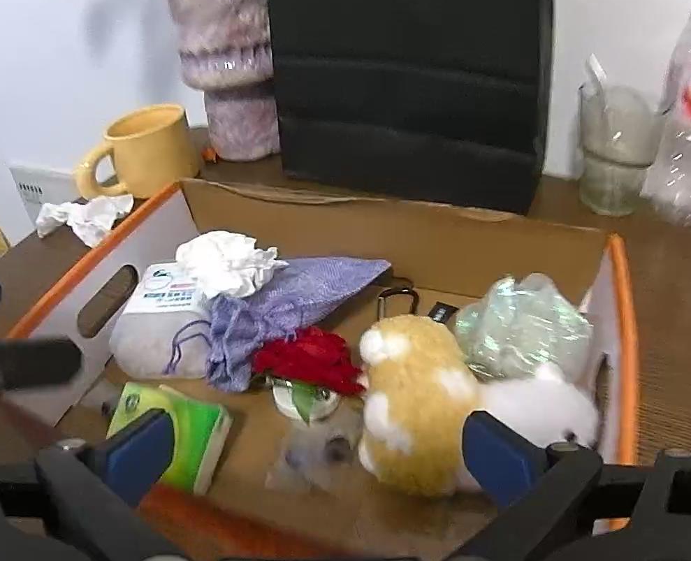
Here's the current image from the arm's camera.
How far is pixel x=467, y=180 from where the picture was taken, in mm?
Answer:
roughly 453 mm
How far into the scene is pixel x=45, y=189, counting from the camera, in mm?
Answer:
roughly 1094 mm
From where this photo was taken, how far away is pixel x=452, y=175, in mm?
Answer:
roughly 457 mm
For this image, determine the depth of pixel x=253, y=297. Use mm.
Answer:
roughly 302 mm
